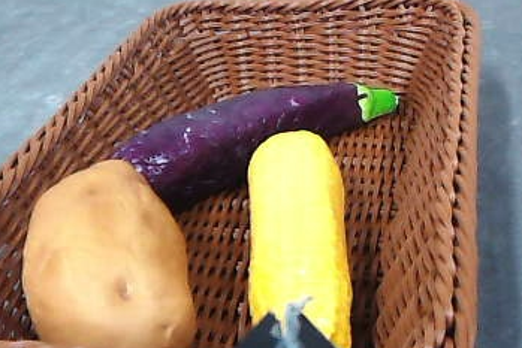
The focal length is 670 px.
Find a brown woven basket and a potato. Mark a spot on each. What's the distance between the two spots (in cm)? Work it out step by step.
Brown woven basket: at (416, 306), depth ~ 21.2 cm
Potato: at (103, 257), depth ~ 22.6 cm
Gap across the image ~ 10.3 cm
Depth gap = 22.6 - 21.2 = 1.4 cm
Straight-line distance = sqrt(gap across the image**2 + depth gap**2) = sqrt(10.3**2 + 1.4**2) = 10.4 cm
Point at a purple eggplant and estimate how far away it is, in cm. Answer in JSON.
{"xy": [193, 157], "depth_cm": 30.5}
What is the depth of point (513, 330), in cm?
26.7
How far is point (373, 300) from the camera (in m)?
0.27
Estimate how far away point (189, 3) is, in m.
0.41
